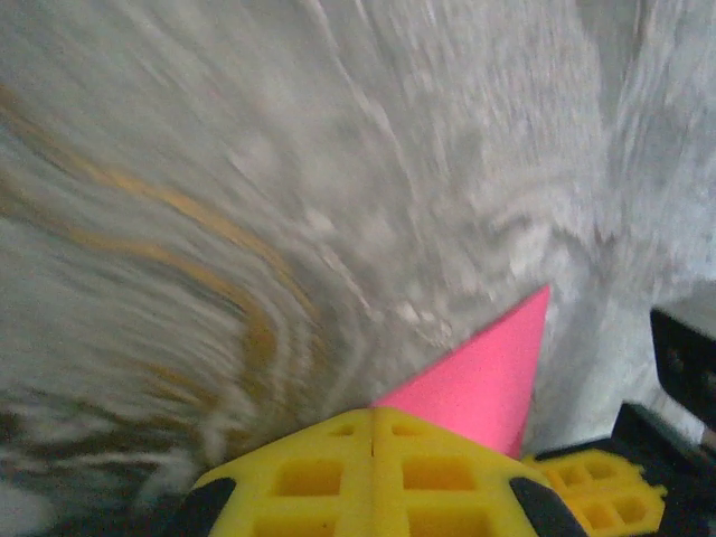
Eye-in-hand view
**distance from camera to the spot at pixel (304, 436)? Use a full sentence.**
The distance between the lens and the spot at pixel (304, 436) is 7.6 cm.

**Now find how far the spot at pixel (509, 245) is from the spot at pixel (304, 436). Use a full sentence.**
The spot at pixel (509, 245) lies at a distance from the spot at pixel (304, 436) of about 7.5 cm.

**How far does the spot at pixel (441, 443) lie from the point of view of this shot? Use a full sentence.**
The spot at pixel (441, 443) lies at roughly 7.3 cm from the camera.

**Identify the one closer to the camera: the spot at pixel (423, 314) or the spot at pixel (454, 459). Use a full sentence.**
Comparing how far the spot at pixel (423, 314) and the spot at pixel (454, 459) are from the camera, the nearer is the spot at pixel (454, 459).

